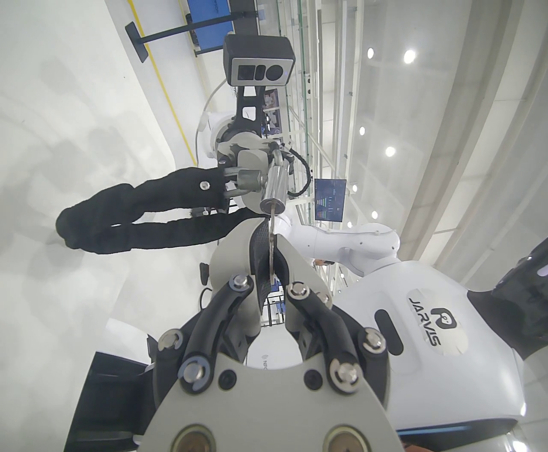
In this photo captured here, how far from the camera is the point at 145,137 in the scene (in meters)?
0.44

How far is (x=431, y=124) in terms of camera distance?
351.6 centimetres

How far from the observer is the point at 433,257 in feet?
15.15

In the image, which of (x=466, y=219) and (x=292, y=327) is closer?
(x=292, y=327)

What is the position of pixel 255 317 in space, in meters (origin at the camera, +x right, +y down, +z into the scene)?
(-0.007, 0.039, 0.097)

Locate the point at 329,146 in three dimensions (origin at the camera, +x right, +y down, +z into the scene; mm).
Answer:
(1609, -2415, 5525)

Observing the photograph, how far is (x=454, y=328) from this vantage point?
10.71 inches

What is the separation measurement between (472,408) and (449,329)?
0.10 m

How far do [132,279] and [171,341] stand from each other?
1.52 metres

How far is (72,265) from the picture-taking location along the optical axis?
0.24 m

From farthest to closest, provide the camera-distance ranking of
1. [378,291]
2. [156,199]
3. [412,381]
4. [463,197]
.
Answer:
[463,197]
[378,291]
[412,381]
[156,199]

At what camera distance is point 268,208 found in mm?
139

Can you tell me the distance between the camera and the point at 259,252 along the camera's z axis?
0.11 metres

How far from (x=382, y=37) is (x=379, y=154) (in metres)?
2.17

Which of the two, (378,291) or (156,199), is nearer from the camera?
(156,199)

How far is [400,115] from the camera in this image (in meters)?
3.91

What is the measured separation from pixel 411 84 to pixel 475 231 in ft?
9.93
